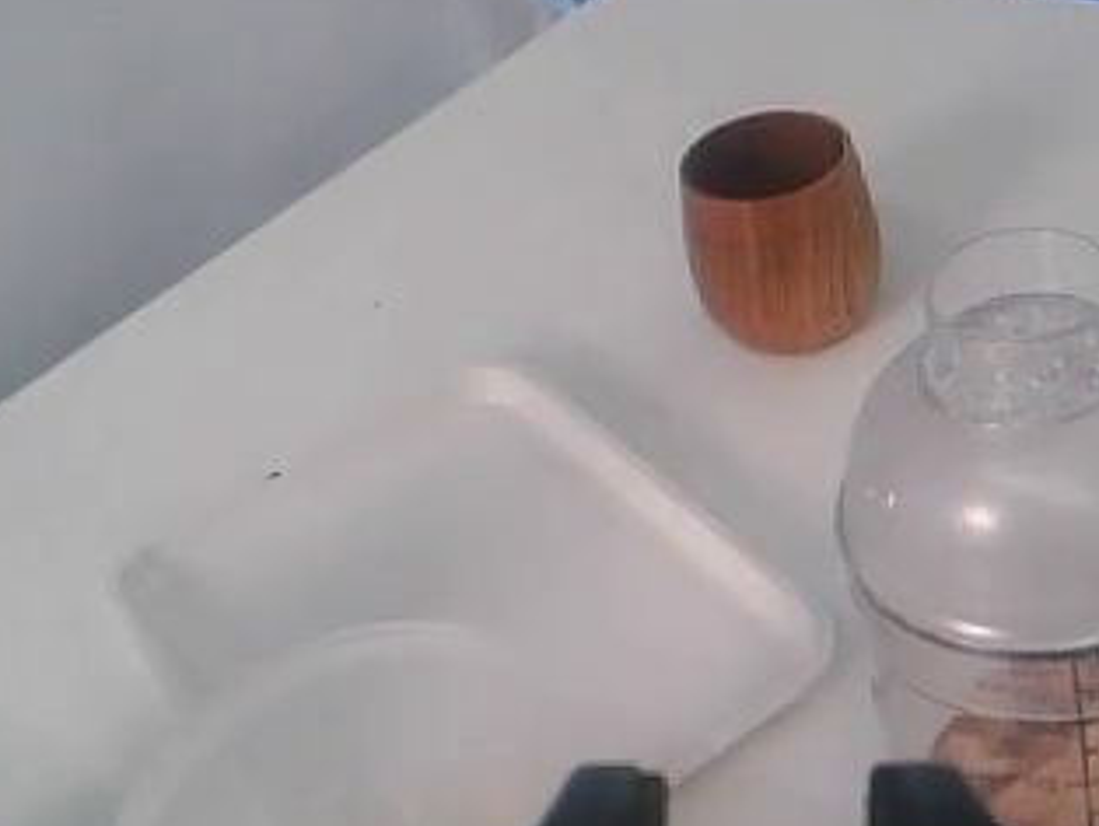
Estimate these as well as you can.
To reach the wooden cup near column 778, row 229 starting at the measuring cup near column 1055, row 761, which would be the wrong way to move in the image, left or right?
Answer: right
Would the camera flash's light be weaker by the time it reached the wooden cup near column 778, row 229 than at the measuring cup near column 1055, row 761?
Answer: yes
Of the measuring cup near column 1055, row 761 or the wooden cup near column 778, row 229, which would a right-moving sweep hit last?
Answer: the measuring cup
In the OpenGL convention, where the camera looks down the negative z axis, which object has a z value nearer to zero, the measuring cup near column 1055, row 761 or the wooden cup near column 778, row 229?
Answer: the measuring cup
